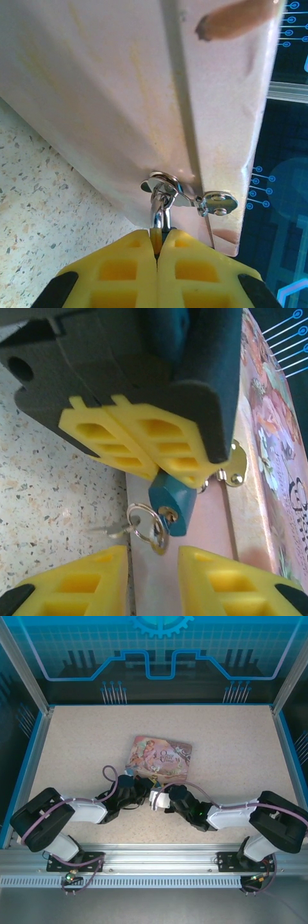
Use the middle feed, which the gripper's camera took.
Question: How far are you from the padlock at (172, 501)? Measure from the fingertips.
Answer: 2.3 cm away.

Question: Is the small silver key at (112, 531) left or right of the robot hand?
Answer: Pretty sure it's left.

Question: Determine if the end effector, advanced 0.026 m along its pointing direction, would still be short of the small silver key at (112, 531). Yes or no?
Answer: yes

